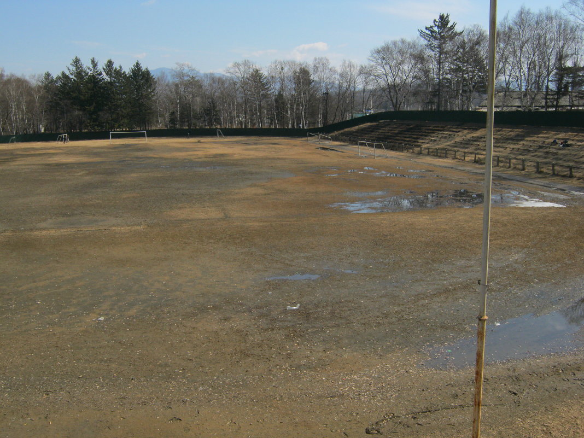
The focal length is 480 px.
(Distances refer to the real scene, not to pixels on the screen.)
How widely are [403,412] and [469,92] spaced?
78.1 metres

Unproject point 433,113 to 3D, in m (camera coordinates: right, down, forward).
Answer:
(20.22, -15.04, 68.00)

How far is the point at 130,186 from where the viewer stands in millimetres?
31609

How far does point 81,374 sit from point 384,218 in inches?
598

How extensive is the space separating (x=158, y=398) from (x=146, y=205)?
18.2m

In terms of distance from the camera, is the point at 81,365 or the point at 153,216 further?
the point at 153,216

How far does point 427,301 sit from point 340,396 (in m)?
4.88

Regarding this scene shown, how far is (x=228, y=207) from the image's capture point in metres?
24.0

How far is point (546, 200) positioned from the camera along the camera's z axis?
84.2 ft

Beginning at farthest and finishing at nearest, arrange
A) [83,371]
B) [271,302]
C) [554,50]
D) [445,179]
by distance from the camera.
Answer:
[554,50], [445,179], [271,302], [83,371]

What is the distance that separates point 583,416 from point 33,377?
897cm

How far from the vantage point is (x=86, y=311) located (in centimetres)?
1120

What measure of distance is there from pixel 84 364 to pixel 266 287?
5193mm

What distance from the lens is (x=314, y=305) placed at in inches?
458

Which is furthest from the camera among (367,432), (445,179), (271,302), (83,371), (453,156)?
(453,156)

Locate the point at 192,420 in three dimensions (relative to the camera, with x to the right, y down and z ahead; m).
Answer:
(-1.46, 2.98, 7.04)

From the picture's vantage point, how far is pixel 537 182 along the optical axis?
106 feet

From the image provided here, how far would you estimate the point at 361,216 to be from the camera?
21.7 m

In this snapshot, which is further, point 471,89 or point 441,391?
point 471,89

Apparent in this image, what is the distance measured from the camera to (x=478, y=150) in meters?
50.0

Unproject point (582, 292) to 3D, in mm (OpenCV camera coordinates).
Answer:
(7562, 1910, 12438)

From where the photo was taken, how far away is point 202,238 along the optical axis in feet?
59.0
